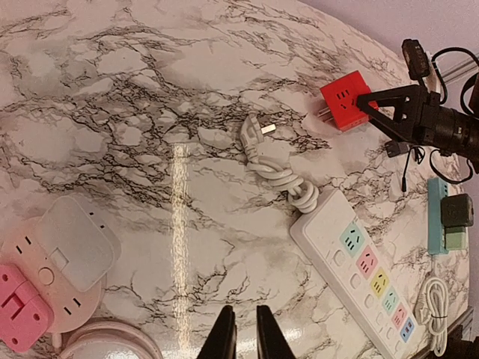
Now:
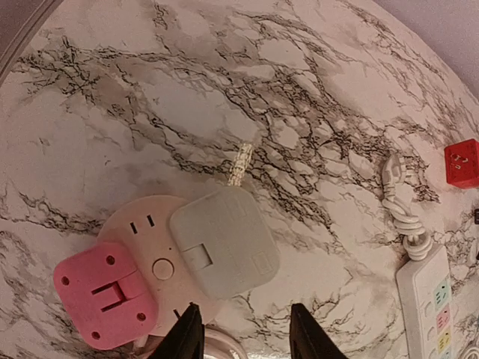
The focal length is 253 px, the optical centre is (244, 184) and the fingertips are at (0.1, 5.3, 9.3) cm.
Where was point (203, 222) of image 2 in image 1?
[52, 230]
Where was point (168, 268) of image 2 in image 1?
[49, 274]
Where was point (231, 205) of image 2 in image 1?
[64, 211]
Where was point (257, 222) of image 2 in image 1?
[85, 219]
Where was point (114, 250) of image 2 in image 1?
[6, 269]
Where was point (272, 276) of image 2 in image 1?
[111, 260]
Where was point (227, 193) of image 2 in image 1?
[60, 202]
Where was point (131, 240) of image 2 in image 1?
[20, 259]
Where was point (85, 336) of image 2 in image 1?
[9, 344]
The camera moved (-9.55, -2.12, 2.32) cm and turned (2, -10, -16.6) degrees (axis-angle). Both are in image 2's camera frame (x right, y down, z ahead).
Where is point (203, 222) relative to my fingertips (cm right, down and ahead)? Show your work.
Same point in image 1: (52, 230)
Lens distortion: too large to triangulate
Depth ≈ 14.8 cm
Right of the camera = (x - centre x) × depth / focal length = (203 - 244) × 14.8 / 253 = -2.4 cm
Down from the camera = (y - centre y) × depth / focal length = (222 - 184) × 14.8 / 253 = 2.2 cm
Offset = (right, down, depth) - fingertips = (-2.4, 2.2, 14.8) - (0.1, 5.3, 9.3) = (-2.5, -3.1, 5.5) cm
If I closed now, would that point be between the fingertips? no
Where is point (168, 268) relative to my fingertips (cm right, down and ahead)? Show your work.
Same point in image 1: (49, 274)
Lens distortion: too large to triangulate
Depth ≈ 15.7 cm
Right of the camera ≈ -5.0 cm
Down from the camera ≈ 5.6 cm
Offset = (right, down, depth) - fingertips = (-5.0, 5.6, 15.7) - (0.1, 5.3, 9.3) = (-5.1, 0.3, 6.4) cm
If I closed now, would that point be between the fingertips? no
